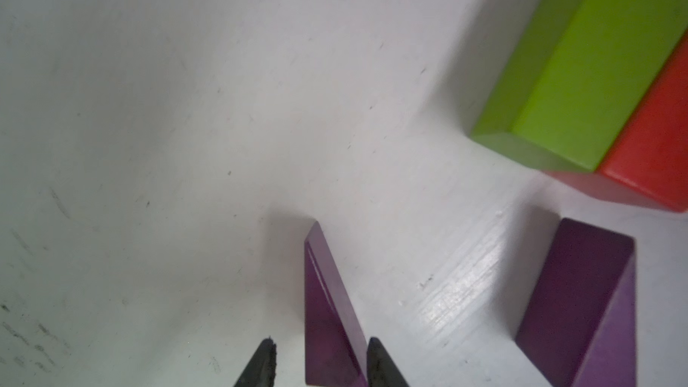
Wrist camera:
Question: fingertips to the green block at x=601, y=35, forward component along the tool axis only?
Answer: 2.2 centimeters.

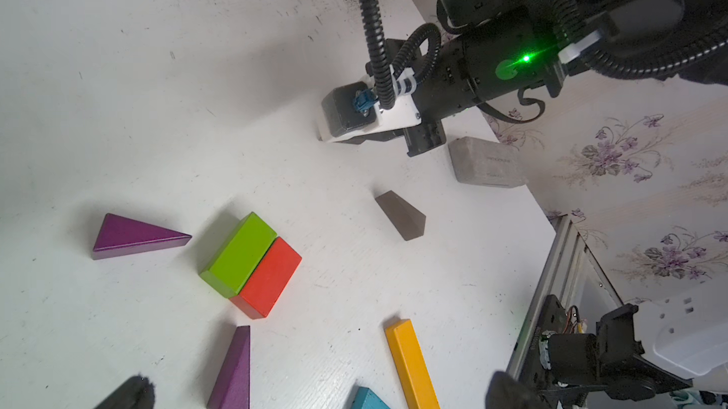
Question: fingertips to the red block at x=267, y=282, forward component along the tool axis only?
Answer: 15.8 centimeters.

